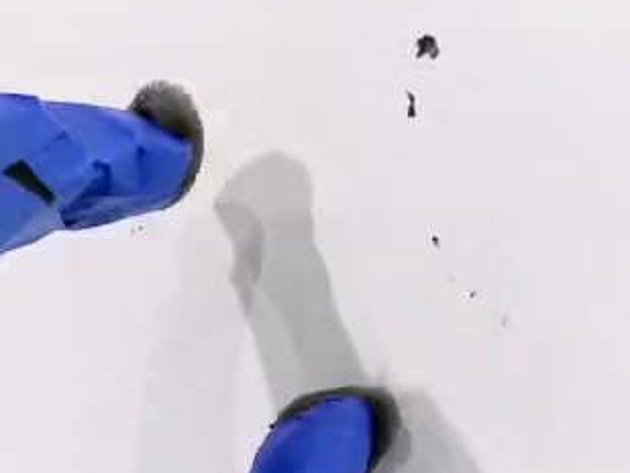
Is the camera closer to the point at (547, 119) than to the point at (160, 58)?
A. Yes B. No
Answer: A
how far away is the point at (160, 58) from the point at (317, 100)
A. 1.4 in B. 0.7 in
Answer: A
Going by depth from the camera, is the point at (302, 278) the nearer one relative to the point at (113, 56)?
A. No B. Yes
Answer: B
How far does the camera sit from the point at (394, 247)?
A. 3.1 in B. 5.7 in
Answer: B
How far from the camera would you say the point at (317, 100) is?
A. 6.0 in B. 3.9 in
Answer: A
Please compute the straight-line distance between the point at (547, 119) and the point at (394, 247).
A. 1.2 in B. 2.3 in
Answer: A
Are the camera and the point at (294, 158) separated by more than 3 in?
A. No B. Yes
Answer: B
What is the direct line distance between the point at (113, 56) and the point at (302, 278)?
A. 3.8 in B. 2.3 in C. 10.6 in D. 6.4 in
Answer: B
